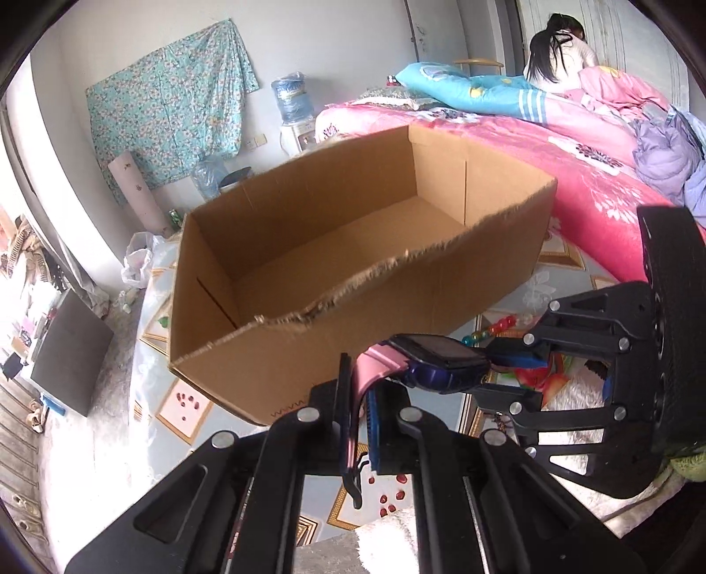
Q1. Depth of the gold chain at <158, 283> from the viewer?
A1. There isn't a gold chain in this view.

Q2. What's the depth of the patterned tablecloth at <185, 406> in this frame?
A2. Estimated at 0.219 m.

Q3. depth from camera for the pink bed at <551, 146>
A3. I'd estimate 0.380 m.

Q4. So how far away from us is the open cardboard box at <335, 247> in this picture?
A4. Looks like 0.326 m.

